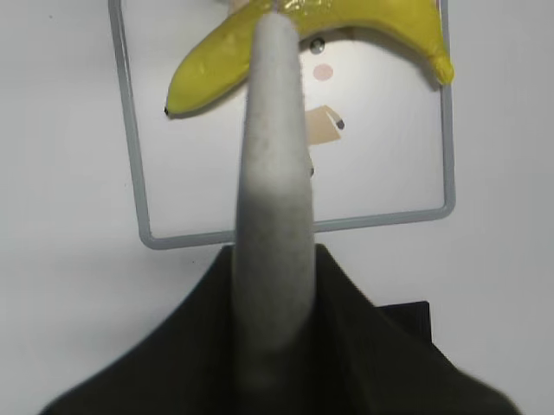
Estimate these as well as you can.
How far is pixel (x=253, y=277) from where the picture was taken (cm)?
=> 8.8 centimetres
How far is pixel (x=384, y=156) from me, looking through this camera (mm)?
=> 295 millimetres
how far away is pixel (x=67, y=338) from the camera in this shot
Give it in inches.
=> 12.0 inches
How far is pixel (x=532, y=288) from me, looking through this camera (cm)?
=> 31.4 centimetres
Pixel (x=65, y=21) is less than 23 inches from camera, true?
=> yep
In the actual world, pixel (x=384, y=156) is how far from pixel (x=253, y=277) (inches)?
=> 8.9 inches
